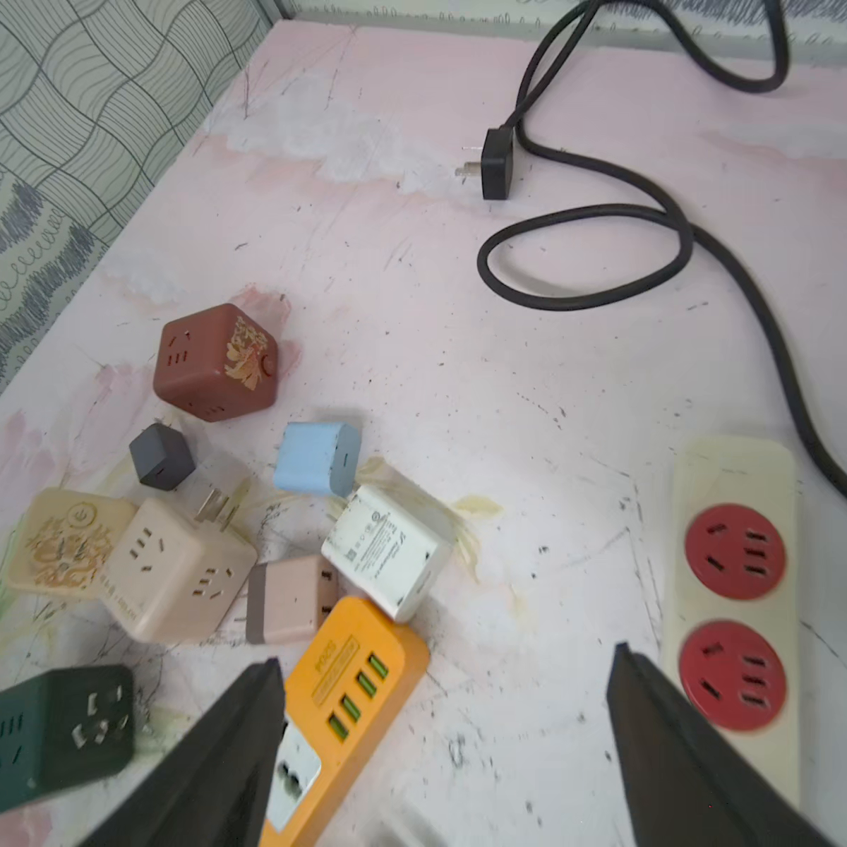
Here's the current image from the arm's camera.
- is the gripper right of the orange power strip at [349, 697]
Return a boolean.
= True
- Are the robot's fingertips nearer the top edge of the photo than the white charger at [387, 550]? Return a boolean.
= False
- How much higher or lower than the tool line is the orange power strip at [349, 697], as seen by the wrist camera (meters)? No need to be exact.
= down 0.13
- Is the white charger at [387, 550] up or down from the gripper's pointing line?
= down
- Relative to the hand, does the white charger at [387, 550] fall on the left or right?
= left
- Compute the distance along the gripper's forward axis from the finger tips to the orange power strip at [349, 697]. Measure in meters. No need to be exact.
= 0.09
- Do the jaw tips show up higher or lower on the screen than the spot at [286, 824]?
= Higher
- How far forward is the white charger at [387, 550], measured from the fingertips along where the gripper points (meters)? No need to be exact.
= 0.13
